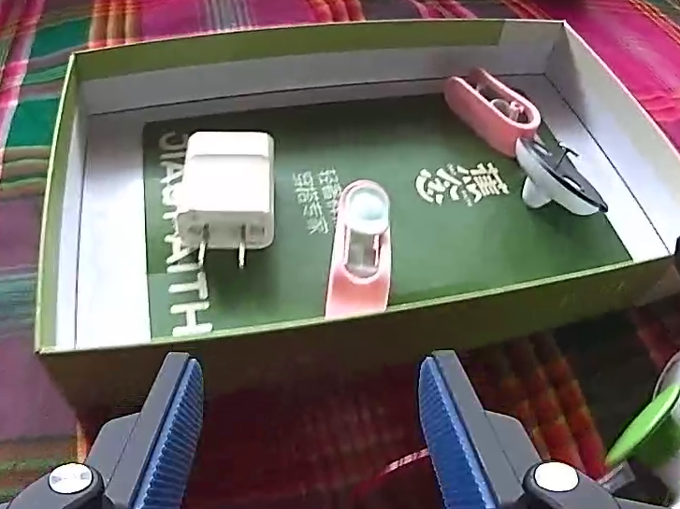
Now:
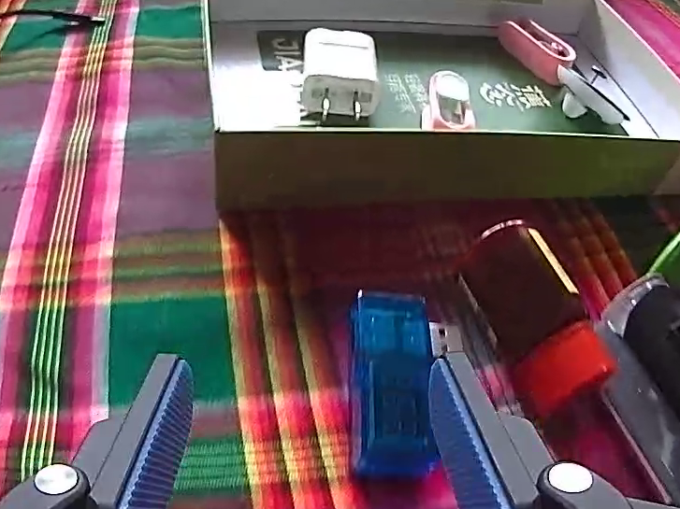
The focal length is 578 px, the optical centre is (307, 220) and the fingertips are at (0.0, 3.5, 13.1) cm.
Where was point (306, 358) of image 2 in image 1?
out of view
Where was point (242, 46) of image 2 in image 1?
[121, 151]
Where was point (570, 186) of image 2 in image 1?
[521, 328]
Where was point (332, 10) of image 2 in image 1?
[238, 84]
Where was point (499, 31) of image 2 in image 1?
[445, 88]
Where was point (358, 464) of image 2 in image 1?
out of view
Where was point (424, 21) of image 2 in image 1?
[352, 83]
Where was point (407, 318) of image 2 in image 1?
out of view
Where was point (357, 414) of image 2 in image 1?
out of view
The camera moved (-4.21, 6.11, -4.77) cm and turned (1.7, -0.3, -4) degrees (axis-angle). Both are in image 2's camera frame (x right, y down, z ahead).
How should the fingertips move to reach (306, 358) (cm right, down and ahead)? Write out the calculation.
In image 1: out of view, so can't triangulate
Depth by eye ≈ 17.0 cm
Right of the camera = (x - centre x) * depth / focal length = (306 - 307) * 17.0 / 578 = 0.0 cm
Down from the camera = (y - centre y) * depth / focal length = (358 - 220) * 17.0 / 578 = 4.1 cm
From the fingertips = (right, down, depth) - fingertips = (0.0, 4.1, 17.0) - (0.0, 3.5, 13.1) = (0.0, 0.6, 3.9) cm
Would the fingertips close on that exact spot? no
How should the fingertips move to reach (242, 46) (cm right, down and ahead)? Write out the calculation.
In image 1: (121, 151)
Lens distortion: small
Corrected for the turn = (121, 151) rotated by (-1.7, 0.3, 4) degrees = (130, 156)
Shift in x = 130 - 242 = -112 px
Pixels from centre = 130 - 307 = -177 px
Depth = (focal length * move right - pixels from centre * move ahead) / shift = (578 * (-4.21) - (-177) * (-4.77)) / (-112) = (-2433.38 - 844.29) / (-112) = -3277.67 / (-112) = 29.3 cm
Right of the camera ≈ -3.4 cm
Down from the camera ≈ -9.1 cm
From the fingertips = (right, down, depth) - fingertips = (-3.4, -9.1, 29.3) - (0.0, 3.5, 13.1) = (-3.4, -12.6, 16.2) cm
Would the fingertips close on that exact spot? no
